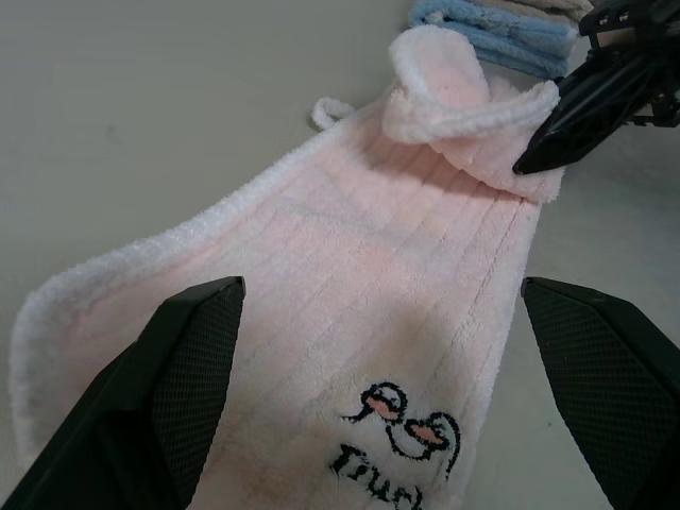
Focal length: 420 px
1. What distance is point column 177, row 424 from the camera at, in cm?
6.6 centimetres.
2. Camera distance of point column 469, row 266, in cm?
17.0 centimetres.
3. More than 7.2 centimetres between the camera and point column 148, row 268?
Yes.
4. Tell me the distance between point column 148, row 268 and point column 665, row 95. In cm, please.
23.5 centimetres.
5. what is distance of point column 279, row 189 to the camera
In cm, please.
17.9 centimetres.
6. Depth to point column 506, row 106, please. In cm, please.
17.7 centimetres.
